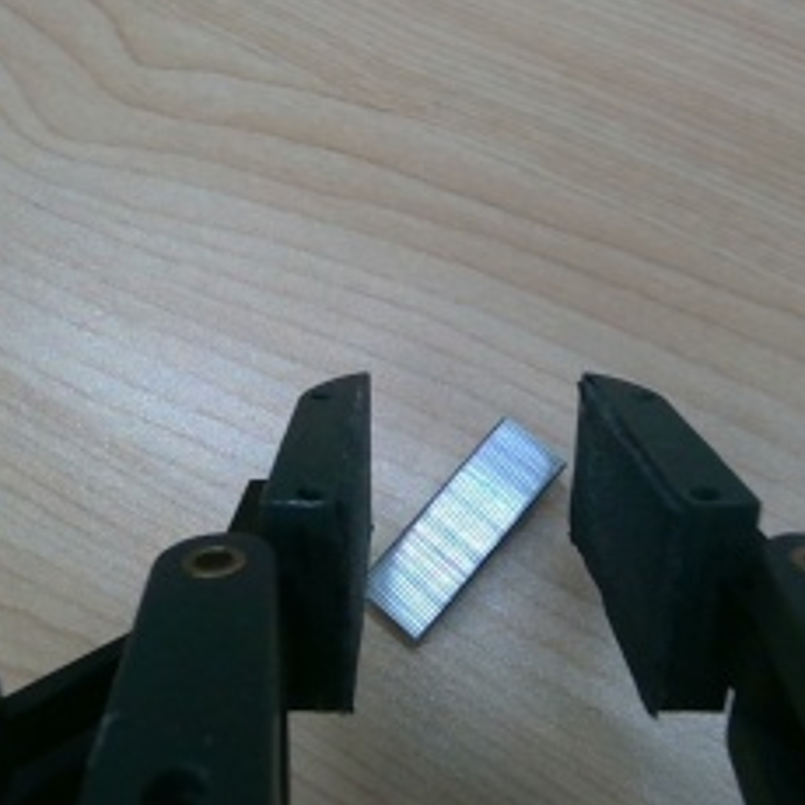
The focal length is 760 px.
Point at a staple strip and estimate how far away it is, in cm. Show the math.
Position in the image: (467, 526)
Edge pixels: (386, 614), (538, 440)
Apparent span = √((538 − 386)² + (614 − 440)²) = 231 px
Physical span ≈ 3.5 cm
Depth = focal length × physical span / apparent span = 760 × 3.5 / 231 = 11.5 cm
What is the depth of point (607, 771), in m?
0.11
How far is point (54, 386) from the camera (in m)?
0.14
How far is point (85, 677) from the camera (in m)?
0.06
